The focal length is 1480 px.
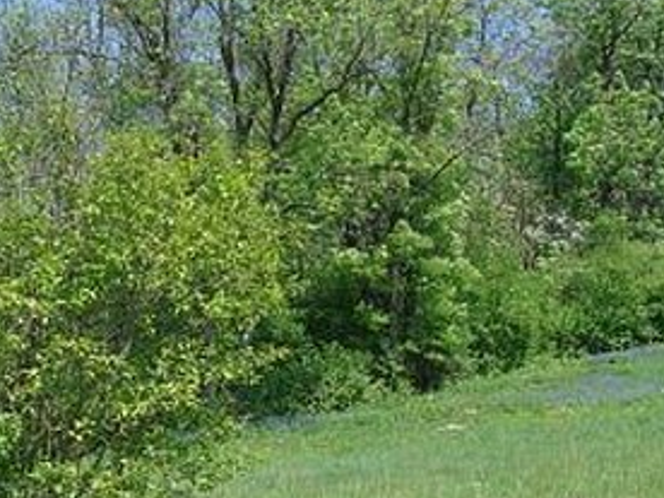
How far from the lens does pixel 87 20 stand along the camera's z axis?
119 feet

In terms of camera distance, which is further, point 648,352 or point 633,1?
point 633,1

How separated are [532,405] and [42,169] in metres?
21.6

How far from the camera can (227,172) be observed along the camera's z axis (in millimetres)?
10275

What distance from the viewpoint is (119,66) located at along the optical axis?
117 feet

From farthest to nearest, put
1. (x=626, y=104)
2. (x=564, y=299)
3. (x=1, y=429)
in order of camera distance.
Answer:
(x=626, y=104) → (x=564, y=299) → (x=1, y=429)

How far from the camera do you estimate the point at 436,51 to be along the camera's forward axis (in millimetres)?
35802

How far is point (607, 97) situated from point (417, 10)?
22092mm

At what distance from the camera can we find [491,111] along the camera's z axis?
40591 mm

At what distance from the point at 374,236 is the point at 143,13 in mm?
7524

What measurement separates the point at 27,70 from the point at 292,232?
2050 centimetres

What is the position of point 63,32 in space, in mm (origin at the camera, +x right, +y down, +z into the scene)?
(-6558, -5284, 36614)

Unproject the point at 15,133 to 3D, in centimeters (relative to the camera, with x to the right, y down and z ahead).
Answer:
(-219, -80, 1034)

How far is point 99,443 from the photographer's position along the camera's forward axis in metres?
9.26

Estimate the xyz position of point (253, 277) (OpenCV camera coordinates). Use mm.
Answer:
(-529, 196, 10045)

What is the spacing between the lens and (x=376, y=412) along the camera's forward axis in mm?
31849

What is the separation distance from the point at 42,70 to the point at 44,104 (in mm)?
23895

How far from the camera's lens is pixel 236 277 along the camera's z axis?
980 cm

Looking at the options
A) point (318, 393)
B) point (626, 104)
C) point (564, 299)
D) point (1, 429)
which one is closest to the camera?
point (1, 429)

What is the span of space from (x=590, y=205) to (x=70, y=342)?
4741 cm

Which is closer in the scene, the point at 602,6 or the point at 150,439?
the point at 150,439

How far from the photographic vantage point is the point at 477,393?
111 feet

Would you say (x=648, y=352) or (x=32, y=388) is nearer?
(x=32, y=388)
